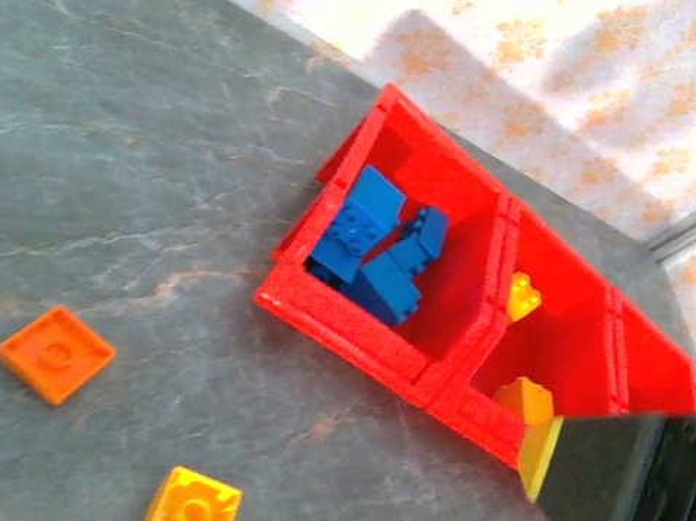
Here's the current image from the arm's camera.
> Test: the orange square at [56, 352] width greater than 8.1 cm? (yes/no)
No.
